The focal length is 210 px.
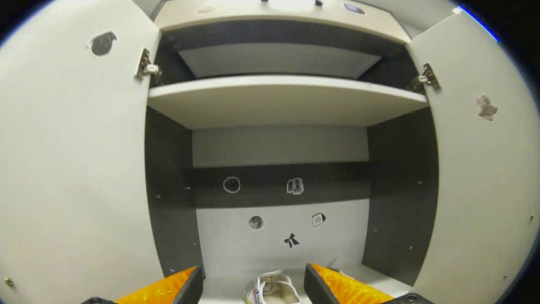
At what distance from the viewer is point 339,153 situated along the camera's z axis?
1.723 ft

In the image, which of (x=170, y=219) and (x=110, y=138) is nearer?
(x=110, y=138)

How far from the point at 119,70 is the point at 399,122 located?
50.4 cm

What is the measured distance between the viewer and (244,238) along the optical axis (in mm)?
471

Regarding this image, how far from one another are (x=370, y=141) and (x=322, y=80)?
0.338m

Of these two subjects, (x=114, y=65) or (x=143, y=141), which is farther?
(x=143, y=141)

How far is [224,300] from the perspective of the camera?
31.3 cm

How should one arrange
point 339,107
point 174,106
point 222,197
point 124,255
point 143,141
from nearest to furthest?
point 124,255 → point 143,141 → point 174,106 → point 339,107 → point 222,197

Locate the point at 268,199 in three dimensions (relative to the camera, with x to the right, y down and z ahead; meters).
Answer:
(-0.004, 0.136, 0.492)

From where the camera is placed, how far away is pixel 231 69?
0.479m

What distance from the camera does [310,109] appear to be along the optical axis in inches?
15.04

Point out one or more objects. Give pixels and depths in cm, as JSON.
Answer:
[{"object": "back panel", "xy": [291, 204], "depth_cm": 49.5}]

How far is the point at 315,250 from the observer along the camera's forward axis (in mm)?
481

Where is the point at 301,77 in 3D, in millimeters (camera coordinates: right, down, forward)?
(44, -118, 260)

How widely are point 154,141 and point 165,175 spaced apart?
0.076 meters

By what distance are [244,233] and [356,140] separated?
0.421m

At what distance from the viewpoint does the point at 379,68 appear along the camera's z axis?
41.0 cm

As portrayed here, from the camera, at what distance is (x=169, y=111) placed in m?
0.316
